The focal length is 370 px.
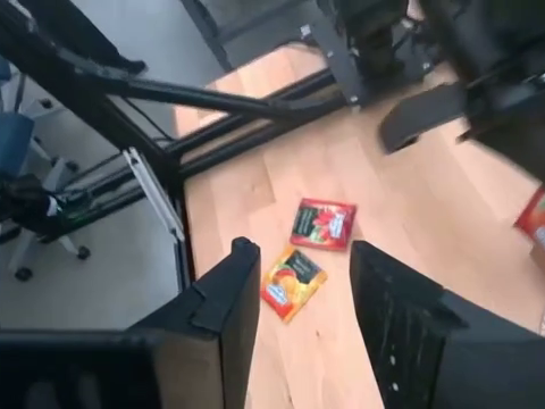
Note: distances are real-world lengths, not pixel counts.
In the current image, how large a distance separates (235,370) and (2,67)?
8.296 feet

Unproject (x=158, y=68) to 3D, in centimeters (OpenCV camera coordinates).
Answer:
(-68.7, -81.6, 219.9)

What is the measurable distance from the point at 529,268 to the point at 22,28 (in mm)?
574

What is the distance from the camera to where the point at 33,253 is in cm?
198.8

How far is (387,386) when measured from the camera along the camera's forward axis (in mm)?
81

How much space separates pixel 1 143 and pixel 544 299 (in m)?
1.832

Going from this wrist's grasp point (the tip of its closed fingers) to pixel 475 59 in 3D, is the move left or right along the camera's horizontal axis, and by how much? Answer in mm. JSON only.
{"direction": "right", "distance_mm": 116}

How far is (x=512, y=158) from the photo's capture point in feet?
0.808

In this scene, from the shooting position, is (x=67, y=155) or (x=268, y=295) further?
(x=67, y=155)

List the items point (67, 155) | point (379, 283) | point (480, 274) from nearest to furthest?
point (379, 283) < point (480, 274) < point (67, 155)

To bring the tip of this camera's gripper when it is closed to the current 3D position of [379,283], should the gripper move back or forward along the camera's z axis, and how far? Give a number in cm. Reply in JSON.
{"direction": "back", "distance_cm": 2.7}

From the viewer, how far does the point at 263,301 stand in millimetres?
467

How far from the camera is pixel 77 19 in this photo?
198.2 centimetres

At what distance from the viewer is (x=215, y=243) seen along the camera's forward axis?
0.535m

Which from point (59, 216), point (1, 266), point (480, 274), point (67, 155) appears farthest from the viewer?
point (67, 155)

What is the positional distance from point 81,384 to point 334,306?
1.378ft

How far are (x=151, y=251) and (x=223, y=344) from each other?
1731mm

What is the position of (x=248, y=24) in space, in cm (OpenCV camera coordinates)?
(-12.2, -89.6, 182.0)

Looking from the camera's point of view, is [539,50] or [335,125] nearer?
[539,50]

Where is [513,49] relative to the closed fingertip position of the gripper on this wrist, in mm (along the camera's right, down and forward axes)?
(131, -109, 104)

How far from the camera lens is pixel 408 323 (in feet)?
0.232

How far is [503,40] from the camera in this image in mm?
215

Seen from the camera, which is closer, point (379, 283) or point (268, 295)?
point (379, 283)

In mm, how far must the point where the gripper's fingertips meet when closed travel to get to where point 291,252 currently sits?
374

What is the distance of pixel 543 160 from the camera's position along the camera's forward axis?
23.0cm

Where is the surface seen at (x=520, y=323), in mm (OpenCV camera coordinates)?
(243, 116, 358)

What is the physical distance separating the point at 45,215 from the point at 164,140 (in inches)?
9.46
